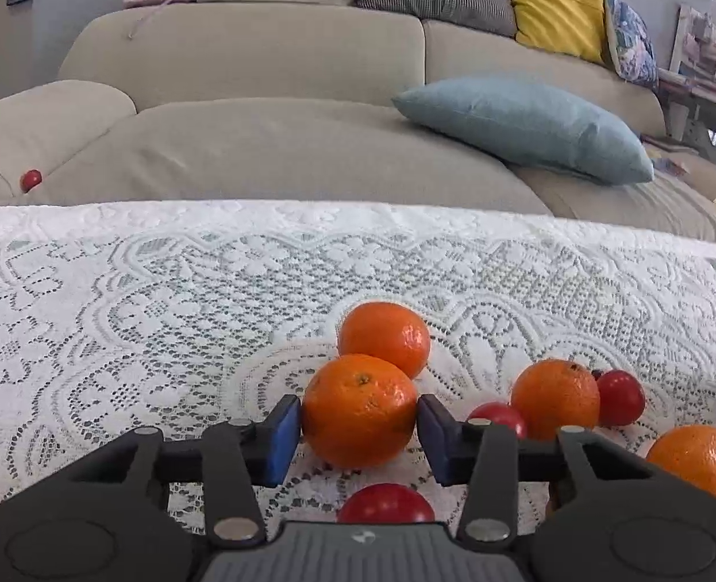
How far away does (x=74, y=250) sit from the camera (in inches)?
11.16

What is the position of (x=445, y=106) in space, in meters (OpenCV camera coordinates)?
(0.138, -0.294, 0.626)

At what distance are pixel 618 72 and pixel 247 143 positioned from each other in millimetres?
1276

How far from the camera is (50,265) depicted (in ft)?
0.860

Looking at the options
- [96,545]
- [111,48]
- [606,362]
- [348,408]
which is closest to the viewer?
[96,545]

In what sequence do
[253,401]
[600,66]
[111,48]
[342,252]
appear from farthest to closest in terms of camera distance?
[600,66] > [111,48] > [342,252] > [253,401]

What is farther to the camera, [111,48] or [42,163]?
[111,48]

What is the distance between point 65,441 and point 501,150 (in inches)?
26.80

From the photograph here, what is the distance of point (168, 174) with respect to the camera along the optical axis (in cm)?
44.2

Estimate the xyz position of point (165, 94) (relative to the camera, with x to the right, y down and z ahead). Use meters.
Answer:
(-0.479, -0.490, 0.910)

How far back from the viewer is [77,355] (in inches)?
7.61

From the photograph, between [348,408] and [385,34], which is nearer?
[348,408]

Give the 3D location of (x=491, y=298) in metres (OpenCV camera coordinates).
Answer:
(0.091, 0.005, 0.286)

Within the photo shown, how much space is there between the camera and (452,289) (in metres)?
0.290

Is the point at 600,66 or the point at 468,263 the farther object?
the point at 600,66

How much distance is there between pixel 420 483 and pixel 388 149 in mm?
486

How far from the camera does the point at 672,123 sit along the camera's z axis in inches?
49.15

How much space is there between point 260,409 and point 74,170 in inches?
18.82

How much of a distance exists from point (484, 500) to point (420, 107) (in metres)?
0.664

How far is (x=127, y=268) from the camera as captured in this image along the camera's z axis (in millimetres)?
270

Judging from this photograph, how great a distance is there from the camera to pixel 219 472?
0.075 metres

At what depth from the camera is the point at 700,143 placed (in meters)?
1.204

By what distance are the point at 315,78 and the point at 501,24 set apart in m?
0.591
